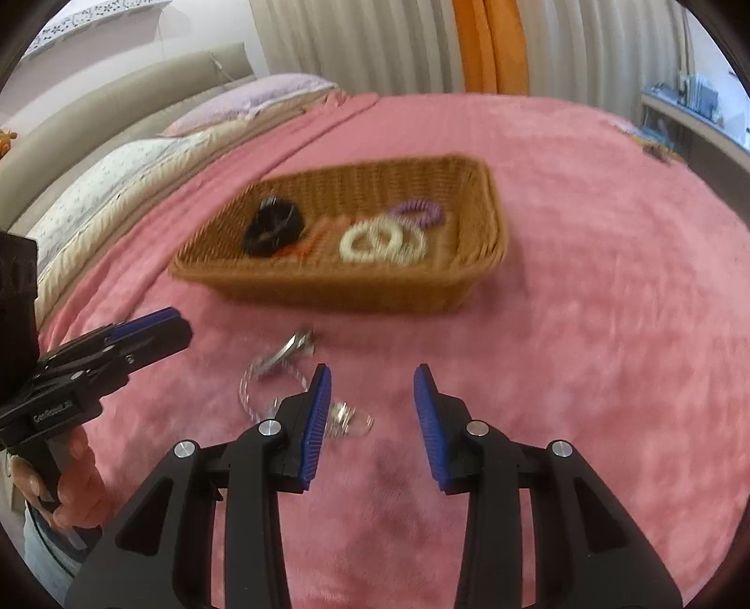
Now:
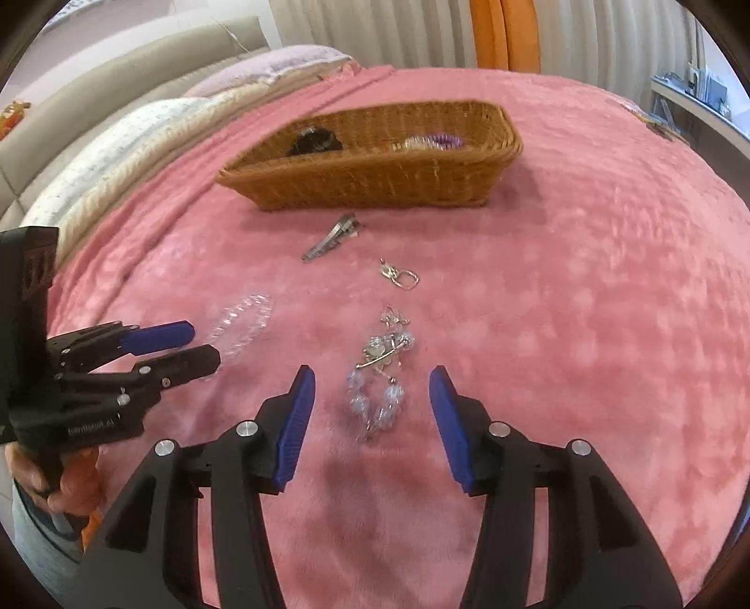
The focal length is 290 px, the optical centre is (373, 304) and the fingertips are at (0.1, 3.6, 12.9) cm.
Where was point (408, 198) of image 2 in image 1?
[372, 306]
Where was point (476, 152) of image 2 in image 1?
[446, 273]
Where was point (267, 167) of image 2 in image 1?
[218, 269]
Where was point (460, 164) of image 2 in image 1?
[425, 287]
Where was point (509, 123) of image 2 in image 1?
[493, 202]
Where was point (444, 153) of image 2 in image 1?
[408, 274]
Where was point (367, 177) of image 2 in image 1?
[324, 289]
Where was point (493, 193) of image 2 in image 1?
[471, 292]
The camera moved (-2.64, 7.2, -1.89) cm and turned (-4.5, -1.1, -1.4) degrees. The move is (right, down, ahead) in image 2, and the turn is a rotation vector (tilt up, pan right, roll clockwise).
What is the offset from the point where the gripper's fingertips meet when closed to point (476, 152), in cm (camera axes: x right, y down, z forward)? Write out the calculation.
In image 1: (446, 273)
Lens distortion: too large to triangulate
Estimated depth: about 16.3 cm
Right of the camera: about 6.8 cm
Down from the camera: about -10.0 cm
From the fingertips = (right, down, depth) - fingertips = (6.8, -10.0, 16.3) - (0.1, 3.6, 12.9) = (6.7, -13.6, 3.4) cm
Is that point where the fingertips would close? no
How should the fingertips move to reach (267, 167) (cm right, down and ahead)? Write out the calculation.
In image 1: (218, 269)
Lens distortion: too large to triangulate
Estimated depth: about 21.5 cm
Right of the camera: about -9.0 cm
Down from the camera: about -11.7 cm
From the fingertips = (right, down, depth) - fingertips = (-9.0, -11.7, 21.5) - (0.1, 3.6, 12.9) = (-9.1, -15.3, 8.6) cm
Is that point where the fingertips would close? no
